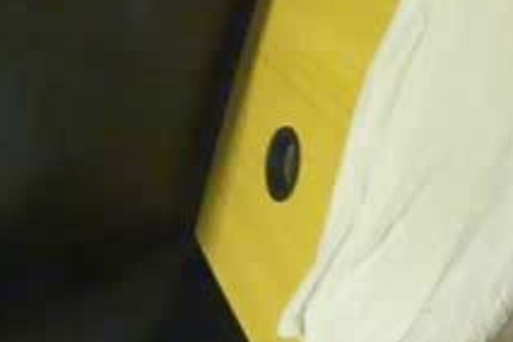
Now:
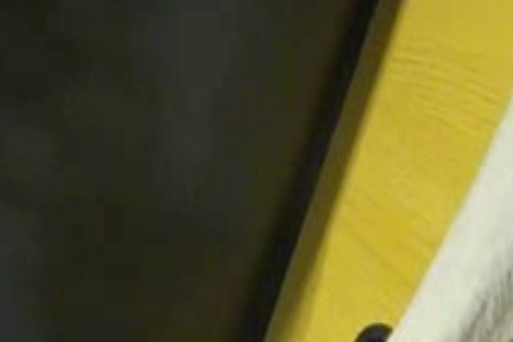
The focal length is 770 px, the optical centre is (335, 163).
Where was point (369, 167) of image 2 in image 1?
[281, 16]
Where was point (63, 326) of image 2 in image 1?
[61, 140]
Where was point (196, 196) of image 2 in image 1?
[155, 41]
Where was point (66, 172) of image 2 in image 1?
[60, 27]
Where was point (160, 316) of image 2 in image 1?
[132, 132]
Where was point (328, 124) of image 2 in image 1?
out of view
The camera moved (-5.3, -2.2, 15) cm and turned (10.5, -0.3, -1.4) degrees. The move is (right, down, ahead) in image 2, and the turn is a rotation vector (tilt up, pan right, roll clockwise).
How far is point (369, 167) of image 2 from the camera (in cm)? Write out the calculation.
In image 1: (281, 16)
Lens distortion: too large to triangulate
Depth ≈ 41.4 cm
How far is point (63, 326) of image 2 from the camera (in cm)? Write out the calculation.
In image 1: (61, 140)
Lens distortion: too large to triangulate
Depth ≈ 37.6 cm
